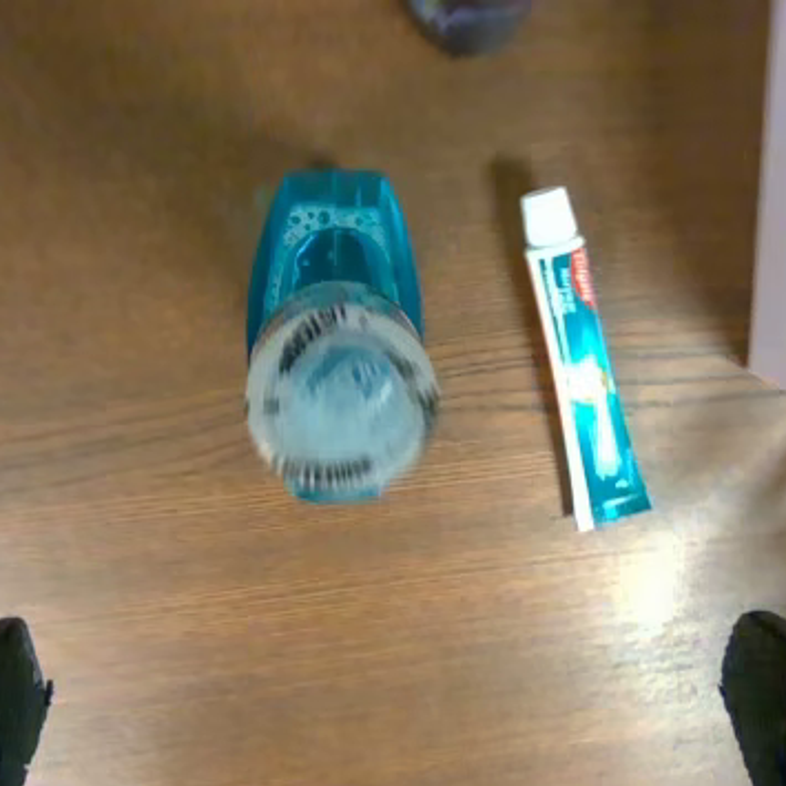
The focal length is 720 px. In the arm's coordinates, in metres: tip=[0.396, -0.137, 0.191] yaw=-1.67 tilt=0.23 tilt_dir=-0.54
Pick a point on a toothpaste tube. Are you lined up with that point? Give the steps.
Toothpaste tube: at (607, 485)
Where the gripper would land: (341, 359)
Gap right in the picture: about 0.113 m
Gap up in the picture: about -0.053 m
Picture right, in the arm's axes = (cos(yaw), sin(yaw)) = (cos(-1.67), sin(-1.67)) = (-0.099, -0.995)
Picture up, in the arm's axes = (-sin(yaw), cos(yaw)) = (0.995, -0.099)
Move = gap right * picture right + gap up * picture up = 0.113 * (-0.099, -0.995) + (-0.053) * (0.995, -0.099) = (-0.064, -0.107) m
Goal = tip + move = (0.396, -0.137) + (-0.064, -0.107) = (0.332, -0.244) m
Distance to move = sqrt((-0.064)^2 + (-0.107)^2) = 0.125 m
Lined up (within 0.02 m)? 0.125 >= 0.02, so no
